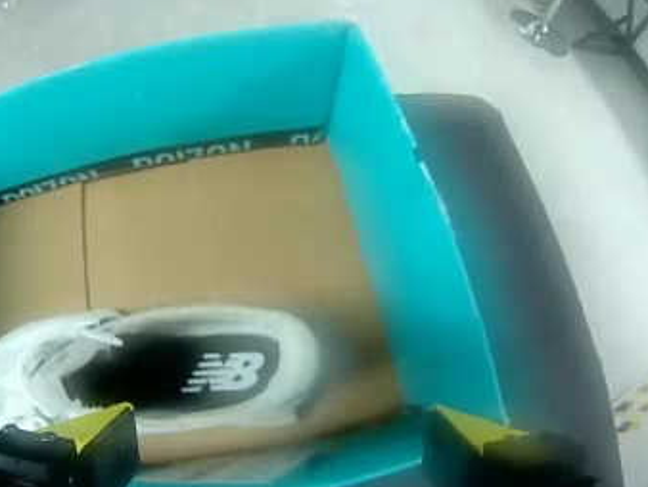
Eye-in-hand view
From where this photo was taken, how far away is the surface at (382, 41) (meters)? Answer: 1.584 m.
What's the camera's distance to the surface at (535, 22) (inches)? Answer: 70.2 in.
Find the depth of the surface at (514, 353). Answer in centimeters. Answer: 35.6 cm.
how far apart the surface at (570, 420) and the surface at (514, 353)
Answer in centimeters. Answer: 10.8 cm.
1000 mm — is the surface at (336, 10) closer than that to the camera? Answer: No.
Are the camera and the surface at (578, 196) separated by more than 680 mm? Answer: Yes.
